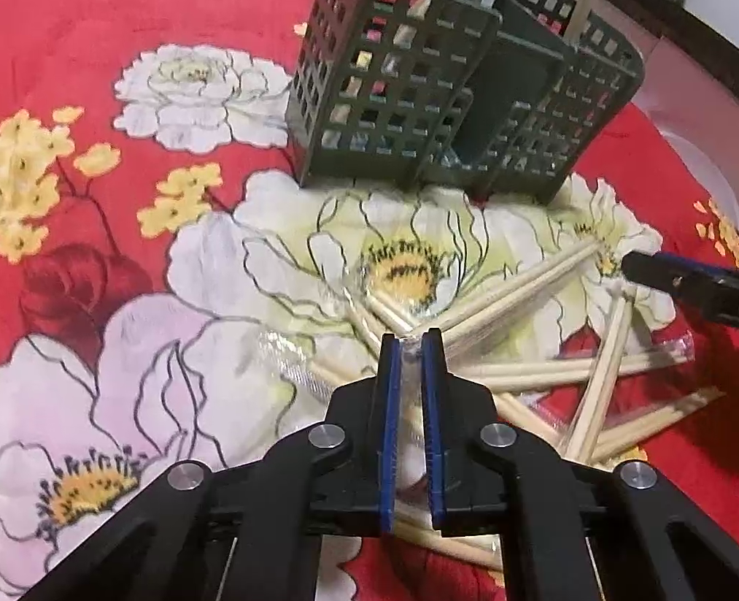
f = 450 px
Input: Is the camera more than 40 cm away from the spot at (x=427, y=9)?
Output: no
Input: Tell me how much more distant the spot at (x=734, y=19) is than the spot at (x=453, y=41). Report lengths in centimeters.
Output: 52.3 cm
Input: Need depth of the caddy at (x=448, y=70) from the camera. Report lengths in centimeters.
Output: 17.9 cm
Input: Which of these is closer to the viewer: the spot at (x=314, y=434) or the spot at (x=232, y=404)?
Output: the spot at (x=314, y=434)
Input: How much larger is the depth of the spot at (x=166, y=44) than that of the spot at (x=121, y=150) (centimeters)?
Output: 5.4 cm
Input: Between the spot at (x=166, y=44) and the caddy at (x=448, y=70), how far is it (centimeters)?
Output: 18.9 cm
